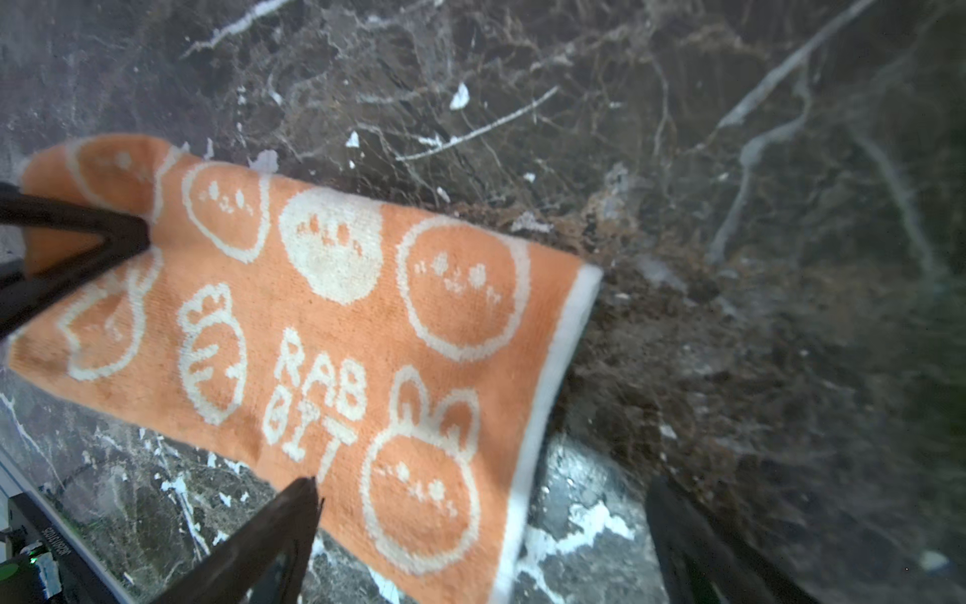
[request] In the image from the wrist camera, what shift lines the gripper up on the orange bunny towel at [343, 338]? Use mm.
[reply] 55 to the left, then 13 up
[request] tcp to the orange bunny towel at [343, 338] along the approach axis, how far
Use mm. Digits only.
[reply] 57
